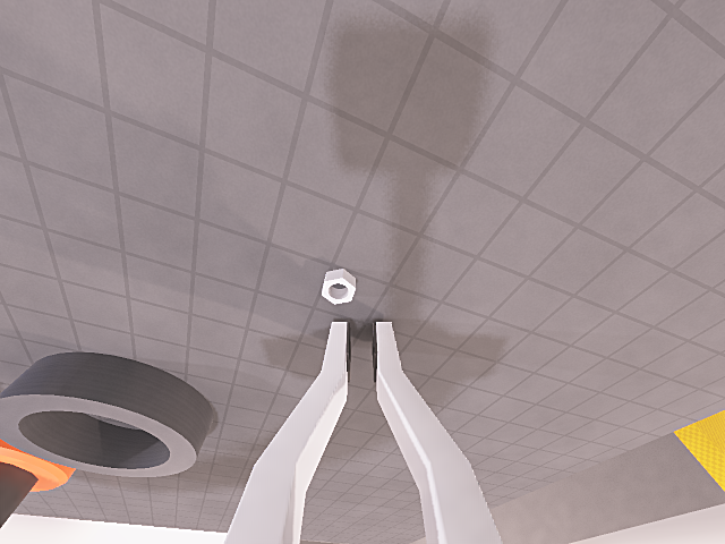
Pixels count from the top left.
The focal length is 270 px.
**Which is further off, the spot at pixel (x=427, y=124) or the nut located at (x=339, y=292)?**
the nut located at (x=339, y=292)

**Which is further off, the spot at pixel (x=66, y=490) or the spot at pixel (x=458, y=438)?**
the spot at pixel (x=66, y=490)

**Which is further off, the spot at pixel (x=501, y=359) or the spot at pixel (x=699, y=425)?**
the spot at pixel (x=699, y=425)

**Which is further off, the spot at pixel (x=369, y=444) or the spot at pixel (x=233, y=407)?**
the spot at pixel (x=369, y=444)

